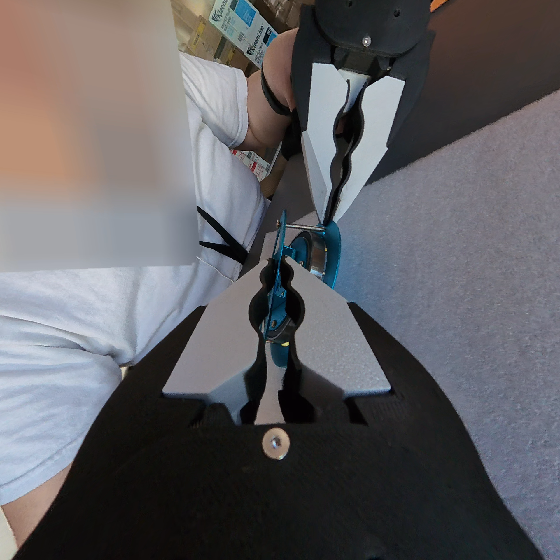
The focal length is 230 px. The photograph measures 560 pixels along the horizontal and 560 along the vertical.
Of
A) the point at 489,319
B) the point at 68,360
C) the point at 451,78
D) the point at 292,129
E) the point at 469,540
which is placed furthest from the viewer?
the point at 292,129

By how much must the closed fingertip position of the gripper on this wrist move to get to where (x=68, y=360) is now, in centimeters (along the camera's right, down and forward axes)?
(-20.4, 9.1, 7.6)

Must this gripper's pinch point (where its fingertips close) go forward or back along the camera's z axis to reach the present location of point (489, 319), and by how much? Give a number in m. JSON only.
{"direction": "back", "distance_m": 0.046}

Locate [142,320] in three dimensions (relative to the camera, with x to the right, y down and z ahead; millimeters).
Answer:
(-163, 48, 278)

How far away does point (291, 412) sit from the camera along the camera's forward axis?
0.179 meters

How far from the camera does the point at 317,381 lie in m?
0.068

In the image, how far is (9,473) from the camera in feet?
0.636

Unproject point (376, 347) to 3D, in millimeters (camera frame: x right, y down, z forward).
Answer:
(32, 22, 77)

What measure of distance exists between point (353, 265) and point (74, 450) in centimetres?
29.2

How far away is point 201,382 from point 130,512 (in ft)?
0.093

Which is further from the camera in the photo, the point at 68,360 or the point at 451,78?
the point at 68,360

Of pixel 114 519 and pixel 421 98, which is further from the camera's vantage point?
pixel 421 98

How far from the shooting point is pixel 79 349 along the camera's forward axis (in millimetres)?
244

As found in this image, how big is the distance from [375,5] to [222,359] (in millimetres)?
219

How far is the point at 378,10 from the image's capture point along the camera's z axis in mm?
144

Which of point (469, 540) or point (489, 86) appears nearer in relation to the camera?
point (469, 540)

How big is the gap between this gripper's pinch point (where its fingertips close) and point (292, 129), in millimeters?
277

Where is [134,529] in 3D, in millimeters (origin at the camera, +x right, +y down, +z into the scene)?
(-25, 42, 40)

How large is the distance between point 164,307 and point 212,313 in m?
0.231

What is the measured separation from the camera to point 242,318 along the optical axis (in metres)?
0.089

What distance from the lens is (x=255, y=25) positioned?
2167mm

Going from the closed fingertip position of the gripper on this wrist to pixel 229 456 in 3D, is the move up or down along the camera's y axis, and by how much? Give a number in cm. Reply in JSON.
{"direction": "down", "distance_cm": 4.9}

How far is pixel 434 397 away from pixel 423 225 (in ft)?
0.392

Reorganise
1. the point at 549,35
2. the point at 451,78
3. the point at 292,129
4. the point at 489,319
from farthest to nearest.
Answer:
the point at 292,129 > the point at 451,78 > the point at 549,35 > the point at 489,319

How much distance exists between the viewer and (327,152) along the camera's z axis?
6.40 inches

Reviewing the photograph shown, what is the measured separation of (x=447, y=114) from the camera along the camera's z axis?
0.166m

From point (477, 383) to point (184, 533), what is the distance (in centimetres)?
12.1
